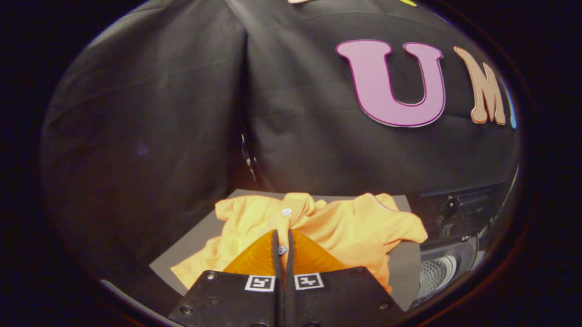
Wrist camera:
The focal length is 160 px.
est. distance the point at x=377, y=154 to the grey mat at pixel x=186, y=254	546 mm
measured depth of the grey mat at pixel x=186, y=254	191 mm
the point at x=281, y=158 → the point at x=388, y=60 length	515 mm
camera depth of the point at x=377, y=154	452 mm
